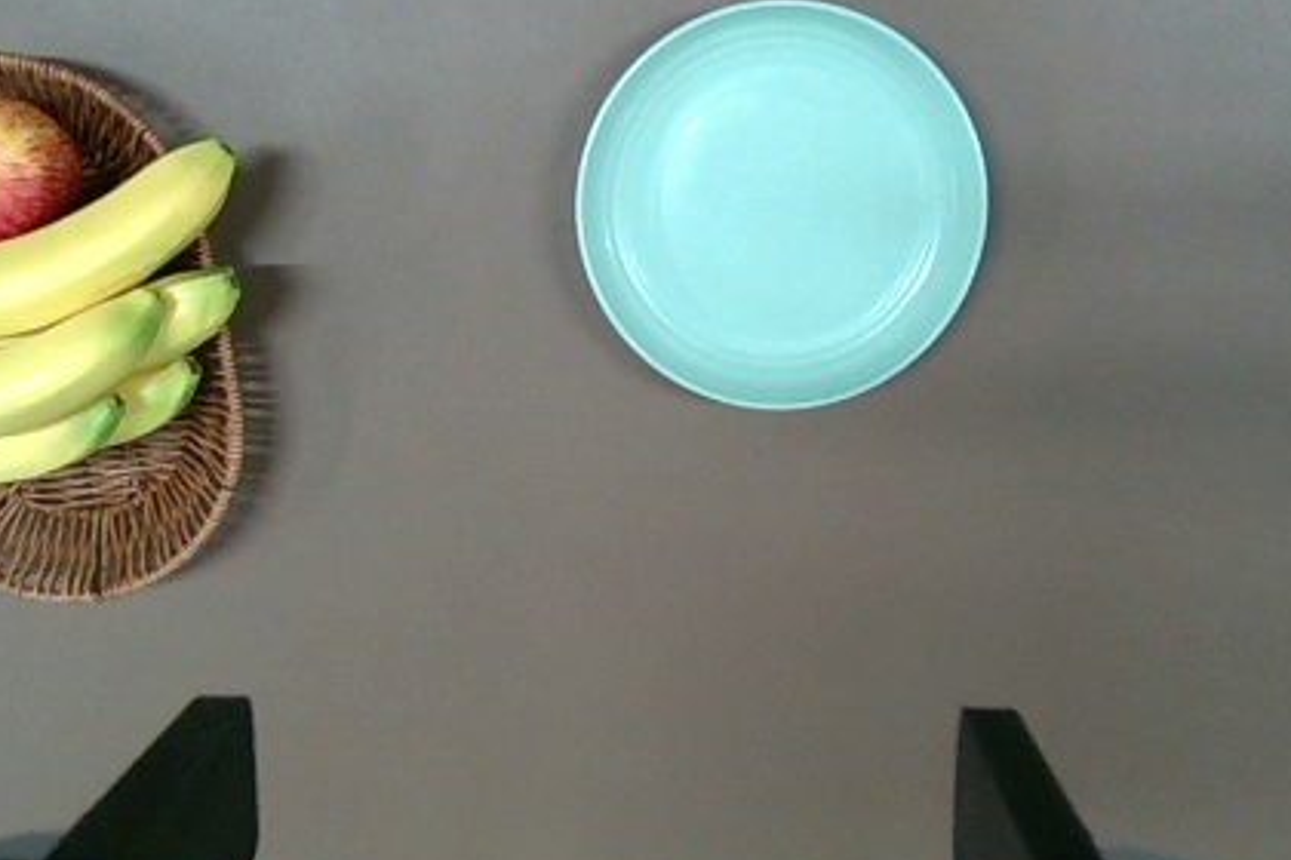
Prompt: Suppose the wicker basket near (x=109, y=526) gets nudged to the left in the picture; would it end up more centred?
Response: no

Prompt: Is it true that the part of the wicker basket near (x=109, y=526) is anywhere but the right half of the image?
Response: yes

